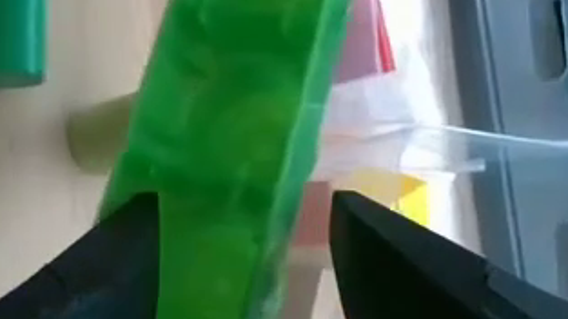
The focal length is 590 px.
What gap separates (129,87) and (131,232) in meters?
0.168

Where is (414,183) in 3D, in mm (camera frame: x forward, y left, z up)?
(257, -52, -10)

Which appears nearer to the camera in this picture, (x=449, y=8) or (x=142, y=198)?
(x=142, y=198)

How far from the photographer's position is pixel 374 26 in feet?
1.015

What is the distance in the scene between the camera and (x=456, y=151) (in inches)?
16.04

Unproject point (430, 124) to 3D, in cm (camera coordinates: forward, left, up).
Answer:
(39.3, -9.0, 2.3)

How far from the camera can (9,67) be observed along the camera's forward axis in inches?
6.93

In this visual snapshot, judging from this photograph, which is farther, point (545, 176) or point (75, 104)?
point (545, 176)

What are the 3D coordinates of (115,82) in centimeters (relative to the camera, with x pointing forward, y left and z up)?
(23.7, 7.0, 3.2)

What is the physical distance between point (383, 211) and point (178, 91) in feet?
0.139

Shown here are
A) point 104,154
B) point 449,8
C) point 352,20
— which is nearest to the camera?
point 104,154

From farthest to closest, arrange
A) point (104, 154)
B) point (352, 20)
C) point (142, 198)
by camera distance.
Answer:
point (352, 20) → point (104, 154) → point (142, 198)

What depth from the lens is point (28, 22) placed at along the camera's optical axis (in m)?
0.180

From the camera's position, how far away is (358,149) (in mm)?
343

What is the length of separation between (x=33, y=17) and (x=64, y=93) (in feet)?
0.146

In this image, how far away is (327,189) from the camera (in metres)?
0.259

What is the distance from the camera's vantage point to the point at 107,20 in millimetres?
237

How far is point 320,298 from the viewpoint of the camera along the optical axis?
255 millimetres

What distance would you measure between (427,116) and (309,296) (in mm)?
177

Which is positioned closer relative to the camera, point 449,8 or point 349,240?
point 349,240

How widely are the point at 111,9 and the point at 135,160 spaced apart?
0.502 feet

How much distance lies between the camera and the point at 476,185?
41.6cm
